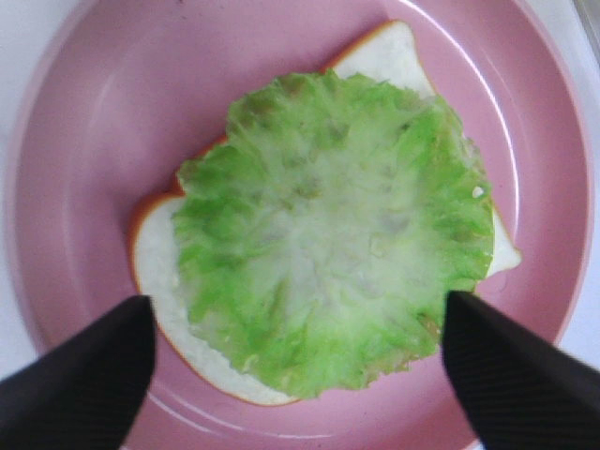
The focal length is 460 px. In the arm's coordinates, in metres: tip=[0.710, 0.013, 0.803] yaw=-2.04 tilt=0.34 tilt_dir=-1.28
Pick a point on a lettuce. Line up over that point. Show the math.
Lettuce: at (330, 224)
Going straight down, the gripper lands at: (266, 281)
Gap right in the picture ≈ 0.023 m
Gap up in the picture ≈ 0.018 m
Picture right, in the arm's axes = (cos(yaw), sin(yaw)) = (cos(-2.04), sin(-2.04)) = (-0.452, -0.892)
Picture up, in the arm's axes = (-sin(yaw), cos(yaw)) = (0.892, -0.452)
Move = gap right × picture right + gap up × picture up = 0.023 × (-0.452, -0.892) + 0.018 × (0.892, -0.452) = (0.006, -0.029) m
Goal = tip + move = (0.710, 0.013) + (0.006, -0.029) = (0.716, -0.016) m
Distance to move = √(0.006² + (-0.029)²) = 0.030 m
Already lined up (within 0.02 m)? 0.030 ≥ 0.02, so no
